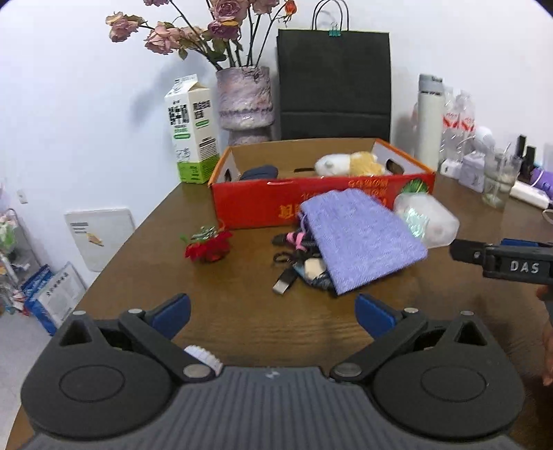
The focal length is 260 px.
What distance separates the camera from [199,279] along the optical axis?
10.91 inches

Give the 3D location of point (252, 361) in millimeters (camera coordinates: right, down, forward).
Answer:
(-17, 104, 187)

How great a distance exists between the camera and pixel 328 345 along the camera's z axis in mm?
195

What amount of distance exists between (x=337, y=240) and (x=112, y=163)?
2.738 feet

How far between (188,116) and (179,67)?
0.282 m

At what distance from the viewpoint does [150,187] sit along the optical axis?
2.585ft

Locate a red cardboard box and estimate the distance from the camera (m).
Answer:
[255, 202], 0.333 m

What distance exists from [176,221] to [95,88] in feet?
2.183

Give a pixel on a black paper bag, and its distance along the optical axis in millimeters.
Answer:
[334,82], 482 millimeters

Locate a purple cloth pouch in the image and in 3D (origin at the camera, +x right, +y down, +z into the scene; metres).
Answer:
(358, 239), at (0.084, 0.007, 0.244)

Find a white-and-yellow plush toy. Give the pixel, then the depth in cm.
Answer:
(348, 163), 44.6 cm

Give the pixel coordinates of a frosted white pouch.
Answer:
[432,217]

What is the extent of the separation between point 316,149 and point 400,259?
1.187 feet

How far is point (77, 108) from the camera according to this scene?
0.639 m

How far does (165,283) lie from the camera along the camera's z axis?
27.3cm

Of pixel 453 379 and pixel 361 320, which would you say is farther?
pixel 361 320

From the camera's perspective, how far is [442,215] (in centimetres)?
28.5

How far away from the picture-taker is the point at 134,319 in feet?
0.273

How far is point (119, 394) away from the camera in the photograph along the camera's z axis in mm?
43

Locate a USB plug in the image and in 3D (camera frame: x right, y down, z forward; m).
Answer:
(285, 283), at (0.012, 0.051, 0.252)

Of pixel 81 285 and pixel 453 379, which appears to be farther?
pixel 81 285

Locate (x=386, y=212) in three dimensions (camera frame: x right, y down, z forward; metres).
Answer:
(0.124, -0.021, 0.263)

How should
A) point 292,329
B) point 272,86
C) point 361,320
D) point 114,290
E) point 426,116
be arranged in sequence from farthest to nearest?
1. point 272,86
2. point 426,116
3. point 114,290
4. point 292,329
5. point 361,320
